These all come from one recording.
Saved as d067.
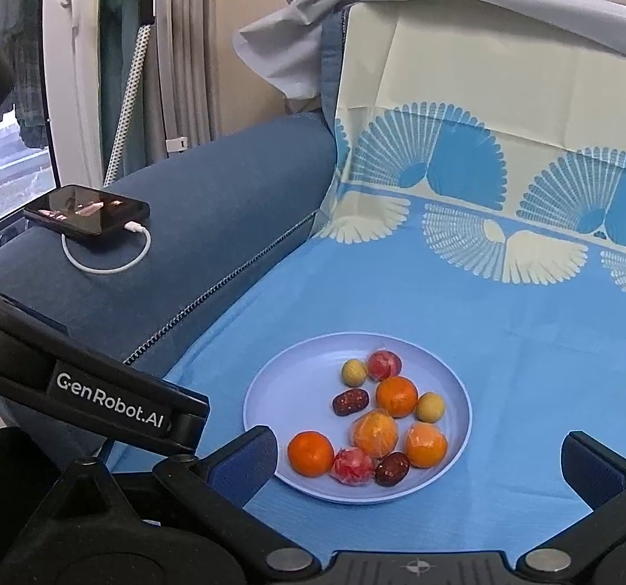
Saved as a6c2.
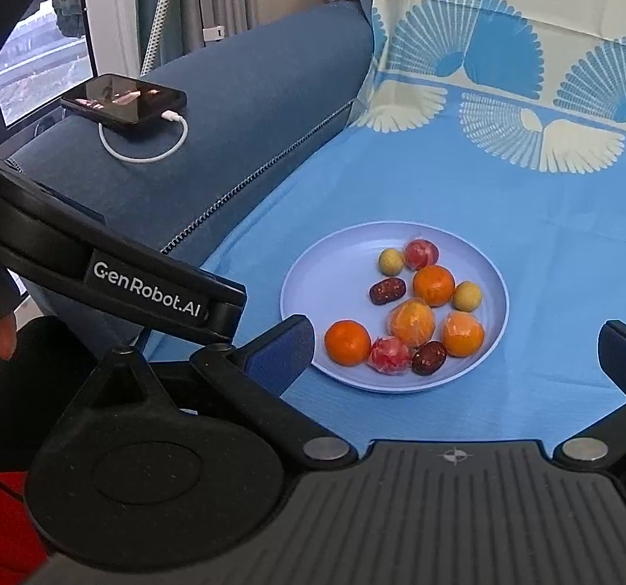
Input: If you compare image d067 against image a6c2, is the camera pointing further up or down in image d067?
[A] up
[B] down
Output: A
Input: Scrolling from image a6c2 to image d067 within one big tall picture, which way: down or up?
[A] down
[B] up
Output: B
